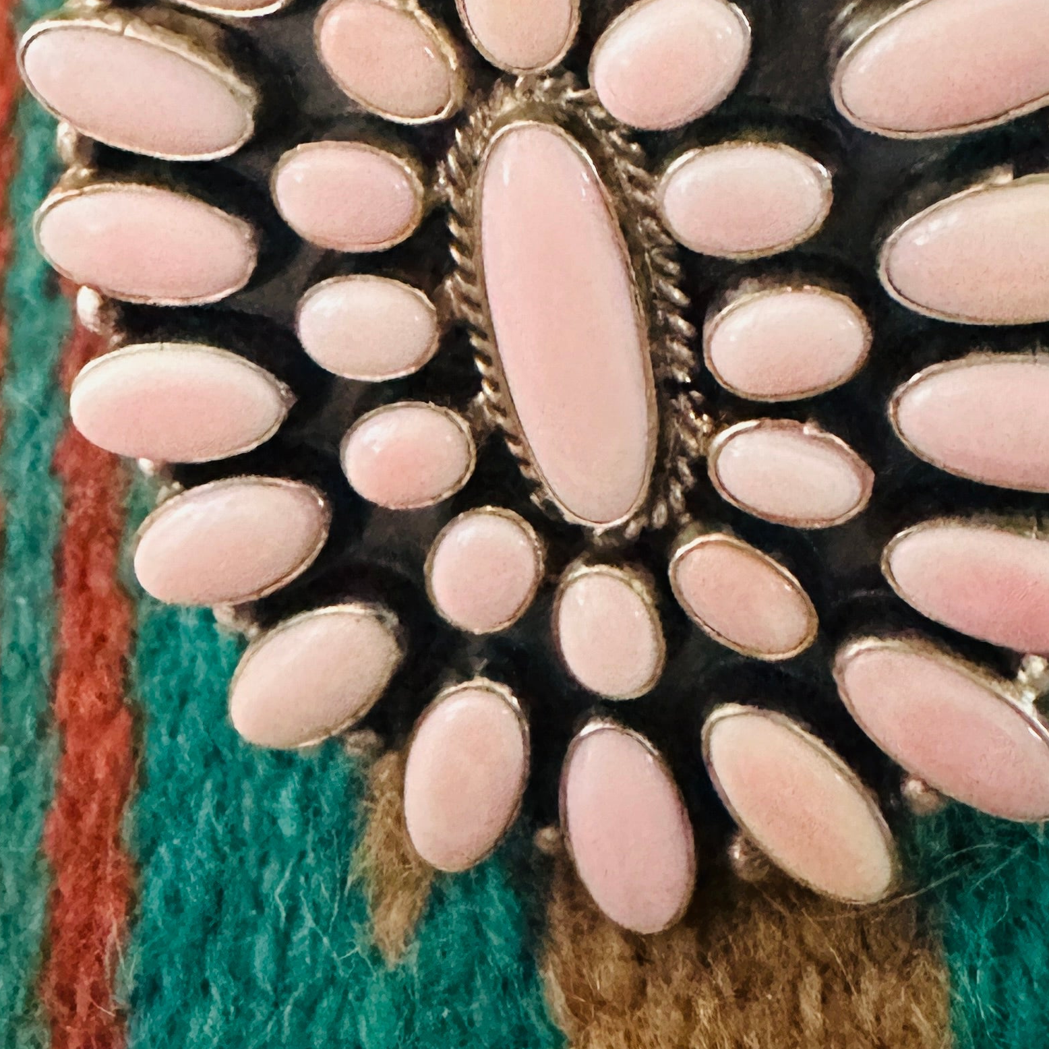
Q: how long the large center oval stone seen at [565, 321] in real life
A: 26 millimetres
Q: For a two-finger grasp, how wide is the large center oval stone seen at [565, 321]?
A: 9 millimetres
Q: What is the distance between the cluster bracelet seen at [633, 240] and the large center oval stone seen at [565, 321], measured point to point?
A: 7 millimetres
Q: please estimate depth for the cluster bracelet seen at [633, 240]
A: 192 millimetres
